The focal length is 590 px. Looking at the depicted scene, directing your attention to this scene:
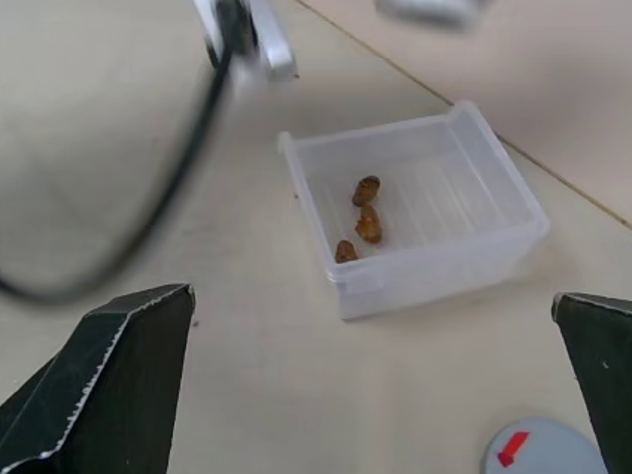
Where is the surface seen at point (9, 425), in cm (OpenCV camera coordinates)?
(-3.2, 1.9, 6.1)

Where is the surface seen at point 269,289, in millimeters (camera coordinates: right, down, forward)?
(-21, 24, 270)

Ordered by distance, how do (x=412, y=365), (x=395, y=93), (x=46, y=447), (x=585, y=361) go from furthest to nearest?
1. (x=395, y=93)
2. (x=412, y=365)
3. (x=585, y=361)
4. (x=46, y=447)

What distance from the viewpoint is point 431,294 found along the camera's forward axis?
0.27 m

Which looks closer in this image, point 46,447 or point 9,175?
point 46,447

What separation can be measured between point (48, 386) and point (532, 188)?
29.0cm

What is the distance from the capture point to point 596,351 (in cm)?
8.9

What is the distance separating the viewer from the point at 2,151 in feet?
1.05

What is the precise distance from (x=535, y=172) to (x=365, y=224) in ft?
0.34

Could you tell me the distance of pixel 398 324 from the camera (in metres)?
0.26

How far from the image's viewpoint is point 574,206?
0.30 meters

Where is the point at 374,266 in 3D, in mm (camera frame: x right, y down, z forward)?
(26, 13, 260)

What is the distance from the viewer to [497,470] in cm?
22.0

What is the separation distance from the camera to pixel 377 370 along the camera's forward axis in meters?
0.25

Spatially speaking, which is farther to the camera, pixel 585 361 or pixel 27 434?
pixel 585 361

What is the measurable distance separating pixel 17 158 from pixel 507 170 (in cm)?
25.8

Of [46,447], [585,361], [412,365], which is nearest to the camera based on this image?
[46,447]

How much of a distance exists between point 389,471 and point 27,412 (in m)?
0.18

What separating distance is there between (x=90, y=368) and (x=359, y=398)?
18.3 centimetres

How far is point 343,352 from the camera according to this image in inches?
9.90

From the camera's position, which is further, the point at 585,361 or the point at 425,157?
the point at 425,157

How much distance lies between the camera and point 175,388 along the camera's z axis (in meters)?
0.09

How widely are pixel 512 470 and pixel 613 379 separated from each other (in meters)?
0.15
